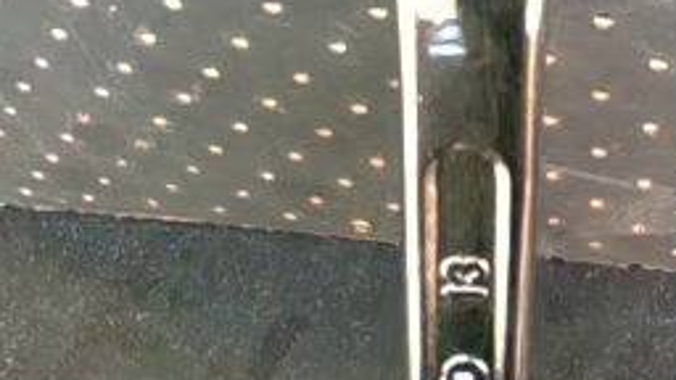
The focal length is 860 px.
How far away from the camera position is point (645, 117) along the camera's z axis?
209 mm

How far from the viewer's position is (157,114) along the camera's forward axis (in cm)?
26.7

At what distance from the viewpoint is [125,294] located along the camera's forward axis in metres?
0.323

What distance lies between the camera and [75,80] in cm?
26.1

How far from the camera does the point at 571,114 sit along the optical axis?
21.6 cm

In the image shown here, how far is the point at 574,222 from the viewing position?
26.2 cm

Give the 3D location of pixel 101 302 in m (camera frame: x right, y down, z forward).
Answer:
(-0.084, 0.040, 0.324)

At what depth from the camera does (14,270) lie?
1.117 feet

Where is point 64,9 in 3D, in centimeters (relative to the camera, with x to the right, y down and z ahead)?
(-7.0, -4.7, 23.2)

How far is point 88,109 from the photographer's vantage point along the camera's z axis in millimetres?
274

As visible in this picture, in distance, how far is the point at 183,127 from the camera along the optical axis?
269 mm
